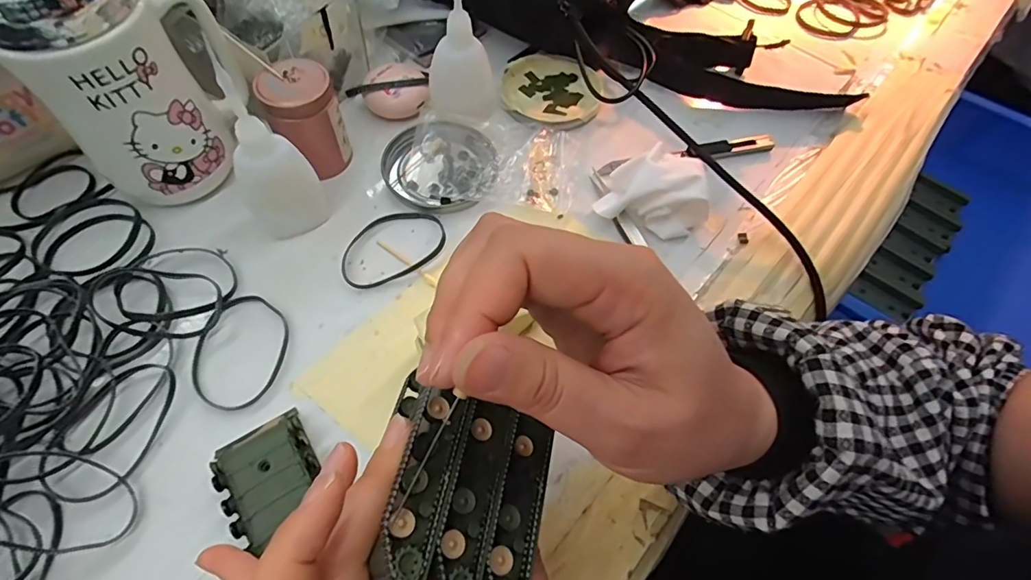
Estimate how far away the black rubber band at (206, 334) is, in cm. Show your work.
Opposite edges: (240, 296), (240, 410)
Real size ~ 6.4 cm
Apparent size = 410 - 296 = 114 px
Focal length ~ 500 px
Distance = focal length * real size / apparent size = 500 * 6.4 / 114 = 28.1 cm
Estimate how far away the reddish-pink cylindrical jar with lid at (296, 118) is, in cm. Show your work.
Opposite edges: (282, 60), (325, 180)
Real size ~ 8.4 cm
Apparent size = sqrt((325 - 282)**2 + (180 - 60)**2) = 127 px
Distance = focal length * real size / apparent size = 500 * 8.4 / 127 = 33.1 cm
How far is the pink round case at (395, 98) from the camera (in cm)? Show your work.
Opposite edges: (362, 95), (429, 95)
Real size ~ 5.1 cm
Apparent size = 429 - 362 = 67 px
Distance = focal length * real size / apparent size = 500 * 5.1 / 67 = 38.1 cm
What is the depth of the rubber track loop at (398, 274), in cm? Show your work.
Opposite edges: (341, 270), (445, 229)
Real size ~ 7.2 cm
Apparent size = sqrt((445 - 341)**2 + (270 - 229)**2) = 112 px
Distance = focal length * real size / apparent size = 500 * 7.2 / 112 = 32.1 cm
